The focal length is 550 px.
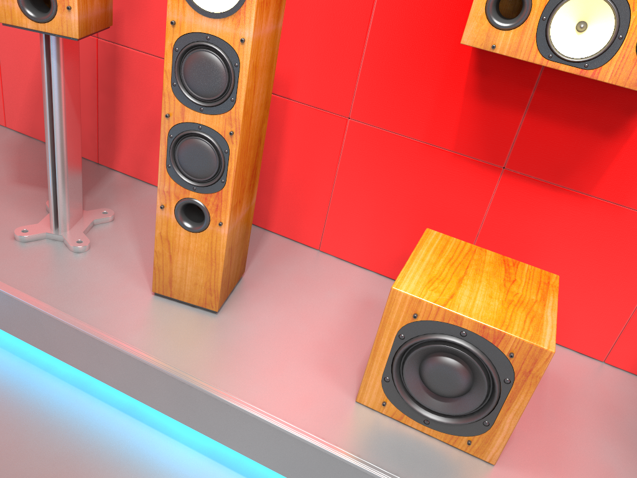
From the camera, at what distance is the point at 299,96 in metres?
1.79

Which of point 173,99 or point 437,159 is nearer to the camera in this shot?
point 173,99

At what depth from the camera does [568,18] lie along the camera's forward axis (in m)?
1.23

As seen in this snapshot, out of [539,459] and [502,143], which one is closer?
[539,459]

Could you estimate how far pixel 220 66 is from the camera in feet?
4.08

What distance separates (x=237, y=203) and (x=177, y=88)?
0.33 metres

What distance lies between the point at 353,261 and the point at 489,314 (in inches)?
31.7

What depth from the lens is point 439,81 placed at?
5.25 feet

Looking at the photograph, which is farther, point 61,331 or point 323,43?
point 323,43

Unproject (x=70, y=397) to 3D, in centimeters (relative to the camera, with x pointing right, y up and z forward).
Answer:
(-69, -44, 155)

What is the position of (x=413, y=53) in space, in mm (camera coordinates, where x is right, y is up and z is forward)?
(275, 538, 1599)

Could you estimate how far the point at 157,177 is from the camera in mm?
2160

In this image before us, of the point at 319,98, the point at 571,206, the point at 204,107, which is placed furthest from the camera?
the point at 319,98

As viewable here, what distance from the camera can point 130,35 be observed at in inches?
76.8

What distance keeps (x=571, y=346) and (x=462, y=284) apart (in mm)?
716

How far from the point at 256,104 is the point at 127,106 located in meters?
0.92

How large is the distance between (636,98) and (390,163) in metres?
0.69

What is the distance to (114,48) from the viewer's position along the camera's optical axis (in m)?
2.00

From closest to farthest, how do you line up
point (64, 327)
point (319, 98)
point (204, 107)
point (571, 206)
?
point (204, 107) < point (64, 327) < point (571, 206) < point (319, 98)

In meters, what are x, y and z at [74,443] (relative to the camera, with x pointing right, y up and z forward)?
(-0.63, -0.53, 1.43)

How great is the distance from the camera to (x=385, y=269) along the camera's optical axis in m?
1.92

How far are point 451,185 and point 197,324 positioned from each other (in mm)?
869

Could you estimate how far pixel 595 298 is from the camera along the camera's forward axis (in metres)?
1.67
